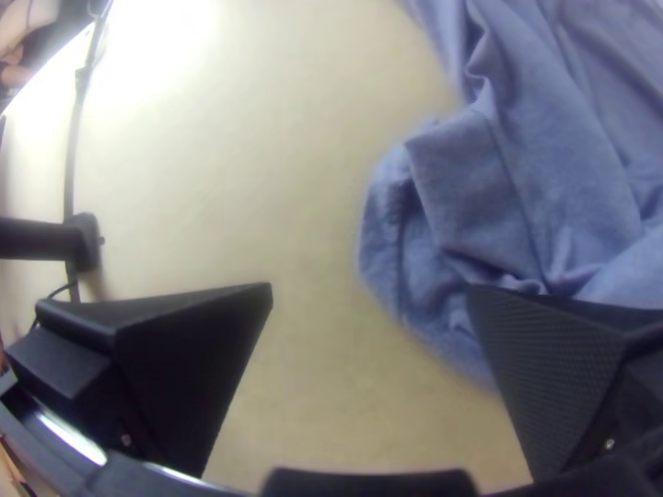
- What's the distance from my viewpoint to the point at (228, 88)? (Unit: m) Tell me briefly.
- Roughly 0.177 m from the viewpoint.
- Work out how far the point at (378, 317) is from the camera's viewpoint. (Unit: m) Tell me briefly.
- 0.163 m from the camera.
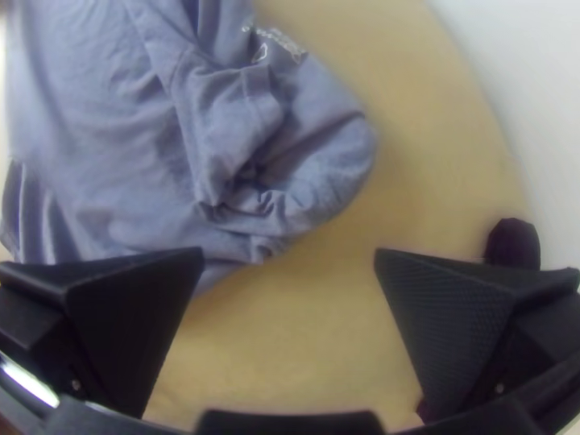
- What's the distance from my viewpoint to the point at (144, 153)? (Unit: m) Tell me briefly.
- Roughly 0.206 m from the viewpoint.
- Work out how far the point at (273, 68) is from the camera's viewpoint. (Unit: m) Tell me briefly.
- 0.210 m from the camera.
